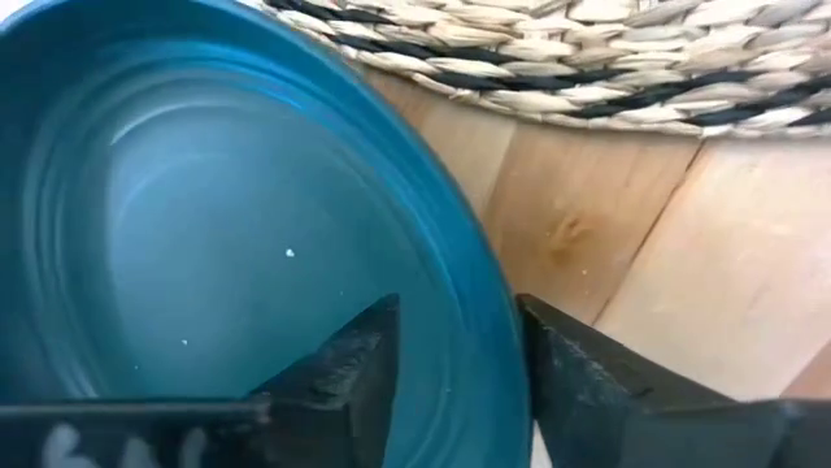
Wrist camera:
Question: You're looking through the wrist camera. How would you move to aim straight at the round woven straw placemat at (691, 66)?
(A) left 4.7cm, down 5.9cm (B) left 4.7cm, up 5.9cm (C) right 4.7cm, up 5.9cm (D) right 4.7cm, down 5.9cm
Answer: (C) right 4.7cm, up 5.9cm

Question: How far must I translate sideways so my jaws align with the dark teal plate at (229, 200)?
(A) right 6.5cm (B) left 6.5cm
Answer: (B) left 6.5cm

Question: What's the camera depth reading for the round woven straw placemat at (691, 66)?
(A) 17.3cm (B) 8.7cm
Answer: (B) 8.7cm

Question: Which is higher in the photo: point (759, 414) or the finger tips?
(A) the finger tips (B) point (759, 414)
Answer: (A) the finger tips

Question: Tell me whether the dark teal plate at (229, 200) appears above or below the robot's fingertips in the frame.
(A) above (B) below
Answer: (A) above

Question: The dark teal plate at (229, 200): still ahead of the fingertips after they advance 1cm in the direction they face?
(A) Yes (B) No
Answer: (A) Yes

